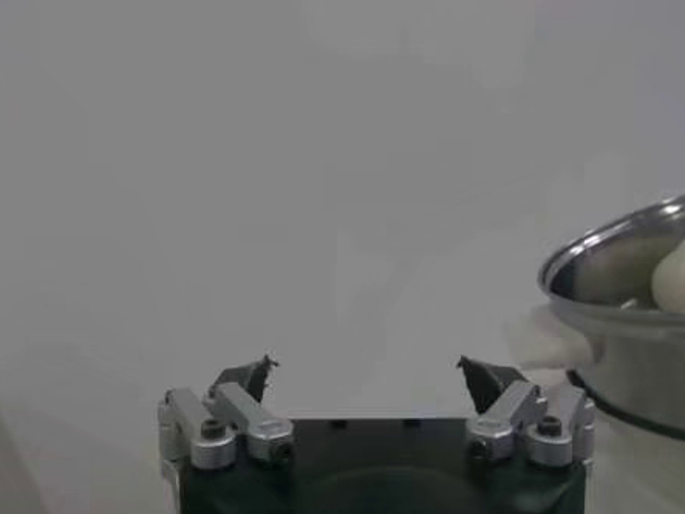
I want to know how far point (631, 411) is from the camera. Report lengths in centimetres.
Around 30.2 cm
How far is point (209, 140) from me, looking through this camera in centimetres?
Around 61.8 cm
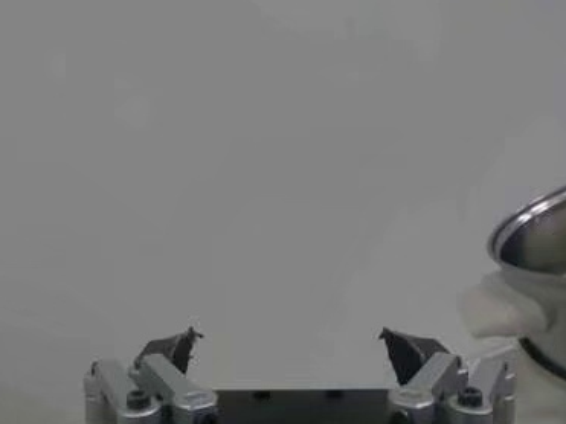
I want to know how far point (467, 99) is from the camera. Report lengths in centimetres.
Around 64.0 cm
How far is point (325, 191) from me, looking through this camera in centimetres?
Around 64.9 cm
